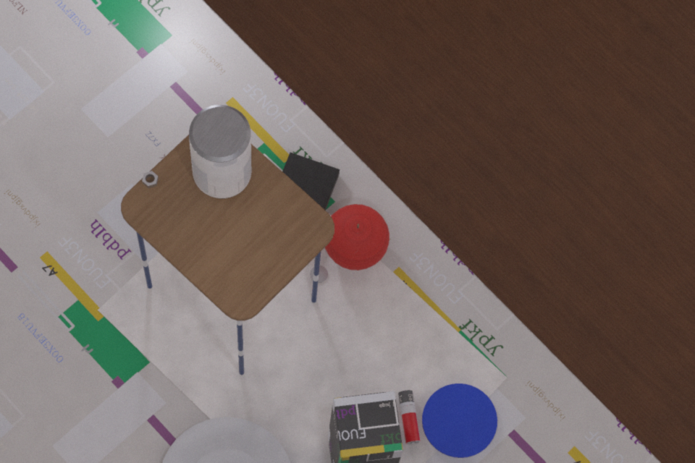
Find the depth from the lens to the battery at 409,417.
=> 229 cm
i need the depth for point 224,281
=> 205 cm
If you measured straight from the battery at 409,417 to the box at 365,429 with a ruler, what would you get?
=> 20 cm
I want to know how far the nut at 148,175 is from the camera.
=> 208 cm
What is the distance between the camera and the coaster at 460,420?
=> 231 cm
